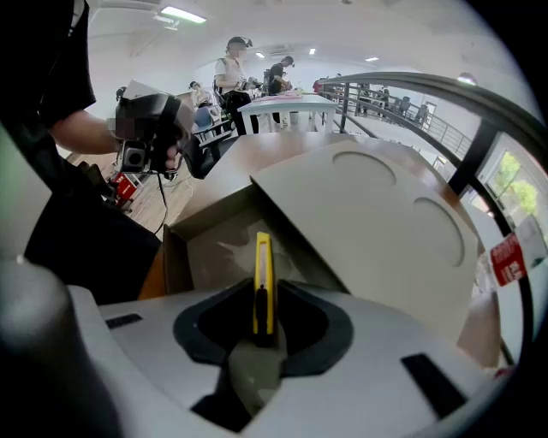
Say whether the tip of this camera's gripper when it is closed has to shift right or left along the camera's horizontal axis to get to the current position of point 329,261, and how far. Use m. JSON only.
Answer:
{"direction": "right", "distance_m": 0.044}

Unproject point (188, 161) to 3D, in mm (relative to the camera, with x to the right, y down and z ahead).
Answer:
(-626, -438, 855)

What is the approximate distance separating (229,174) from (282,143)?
157 millimetres

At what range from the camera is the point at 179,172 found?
6.145 feet

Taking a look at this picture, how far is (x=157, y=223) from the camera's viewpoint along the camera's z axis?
4.021 feet

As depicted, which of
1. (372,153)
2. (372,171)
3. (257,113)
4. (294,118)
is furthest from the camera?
(294,118)

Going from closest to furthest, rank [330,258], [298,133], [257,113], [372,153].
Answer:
[330,258]
[372,153]
[298,133]
[257,113]

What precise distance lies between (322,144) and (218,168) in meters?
0.242

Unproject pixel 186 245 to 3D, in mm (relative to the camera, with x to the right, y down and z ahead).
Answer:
(-103, 34, 141)

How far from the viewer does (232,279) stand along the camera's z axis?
11.4cm

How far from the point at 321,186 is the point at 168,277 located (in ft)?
0.502

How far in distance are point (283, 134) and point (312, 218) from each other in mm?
330

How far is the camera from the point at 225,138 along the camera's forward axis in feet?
2.365

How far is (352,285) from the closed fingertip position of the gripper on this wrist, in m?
0.072

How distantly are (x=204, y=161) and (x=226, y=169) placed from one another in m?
0.930

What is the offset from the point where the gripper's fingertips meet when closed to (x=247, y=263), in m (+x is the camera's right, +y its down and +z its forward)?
(-0.015, -0.008, 0.015)

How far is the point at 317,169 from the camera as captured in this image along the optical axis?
0.410 ft

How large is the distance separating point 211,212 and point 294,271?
105 mm

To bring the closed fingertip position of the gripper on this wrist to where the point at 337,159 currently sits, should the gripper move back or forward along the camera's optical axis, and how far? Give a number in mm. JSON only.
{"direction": "forward", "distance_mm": 26}

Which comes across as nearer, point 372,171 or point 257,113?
point 372,171

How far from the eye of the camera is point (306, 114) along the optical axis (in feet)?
9.658

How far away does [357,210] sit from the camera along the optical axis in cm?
8.9

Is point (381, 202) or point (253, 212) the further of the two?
point (253, 212)

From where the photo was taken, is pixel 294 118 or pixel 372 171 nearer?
pixel 372 171

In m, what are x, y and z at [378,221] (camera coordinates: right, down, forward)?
(0.083, 0.003, 0.081)

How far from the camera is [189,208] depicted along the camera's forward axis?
0.617ft

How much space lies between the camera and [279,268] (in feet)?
0.375
